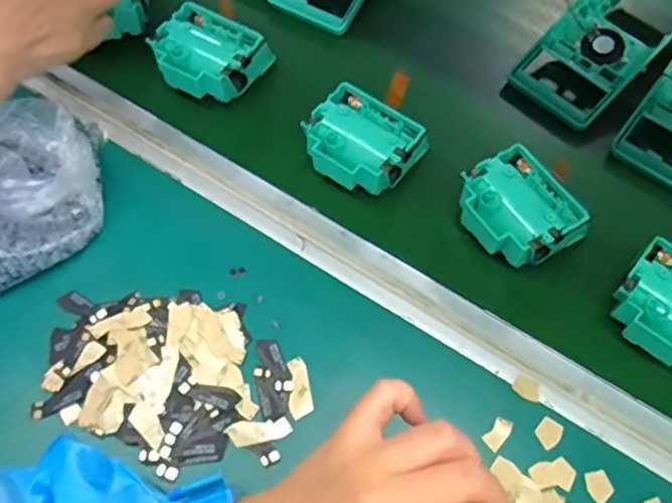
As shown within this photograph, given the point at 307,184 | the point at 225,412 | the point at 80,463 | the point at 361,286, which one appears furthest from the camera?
the point at 307,184

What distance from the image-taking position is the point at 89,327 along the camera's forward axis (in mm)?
401

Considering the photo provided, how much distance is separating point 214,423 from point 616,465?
241 millimetres

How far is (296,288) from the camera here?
1.382ft

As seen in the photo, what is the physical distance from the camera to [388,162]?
437mm

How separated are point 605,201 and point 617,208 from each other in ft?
0.033

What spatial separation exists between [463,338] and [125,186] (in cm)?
26.4

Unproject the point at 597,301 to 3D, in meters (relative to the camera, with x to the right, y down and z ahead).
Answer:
(0.183, 0.035, 0.446)

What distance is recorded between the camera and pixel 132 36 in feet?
1.744

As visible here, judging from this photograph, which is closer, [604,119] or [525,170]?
[525,170]

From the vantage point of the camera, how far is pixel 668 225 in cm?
46.7

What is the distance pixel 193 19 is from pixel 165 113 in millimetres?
79

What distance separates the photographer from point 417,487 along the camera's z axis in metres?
0.277

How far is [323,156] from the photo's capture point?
451 mm

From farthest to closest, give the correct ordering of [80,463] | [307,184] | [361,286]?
[307,184] → [361,286] → [80,463]

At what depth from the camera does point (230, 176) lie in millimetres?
471

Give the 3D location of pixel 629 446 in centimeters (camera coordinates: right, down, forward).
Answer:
(17.7, 11.8, 38.4)

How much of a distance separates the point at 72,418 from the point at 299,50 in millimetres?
346

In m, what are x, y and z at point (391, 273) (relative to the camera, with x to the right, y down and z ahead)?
(0.039, 0.015, 0.444)

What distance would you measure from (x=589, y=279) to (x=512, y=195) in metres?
0.084

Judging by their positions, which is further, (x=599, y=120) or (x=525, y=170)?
(x=599, y=120)

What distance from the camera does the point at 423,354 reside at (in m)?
0.406

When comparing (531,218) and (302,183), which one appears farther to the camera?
(302,183)
